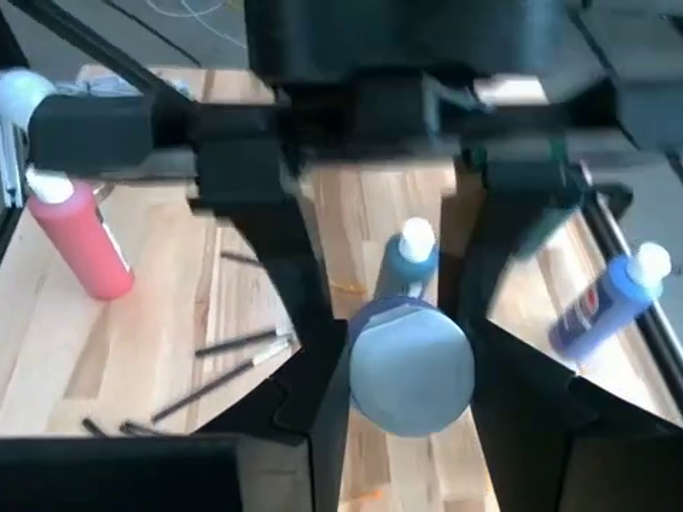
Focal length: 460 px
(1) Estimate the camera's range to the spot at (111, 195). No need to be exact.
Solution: About 24 in.
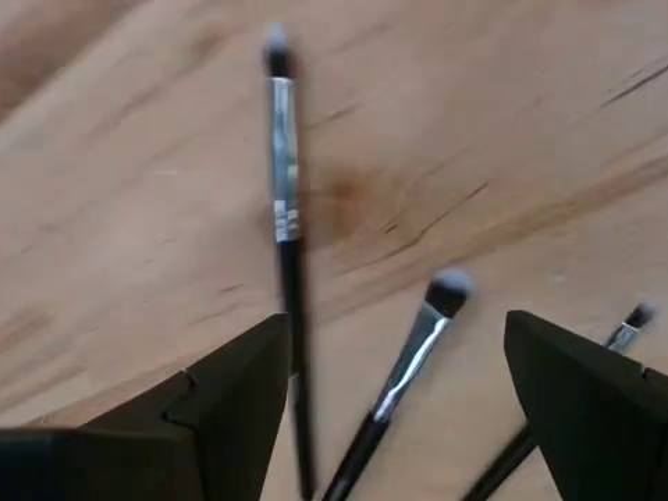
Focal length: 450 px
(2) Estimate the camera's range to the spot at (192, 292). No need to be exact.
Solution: About 6 in.
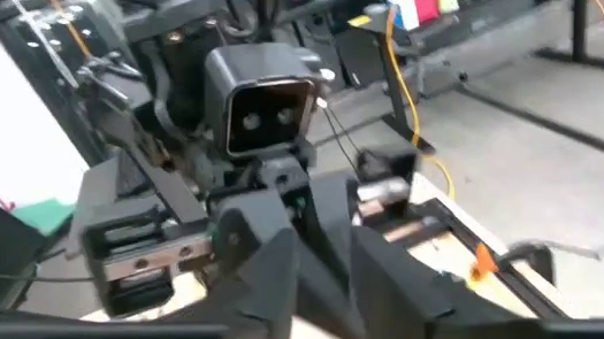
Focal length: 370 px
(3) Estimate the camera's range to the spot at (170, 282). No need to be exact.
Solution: About 8 in.
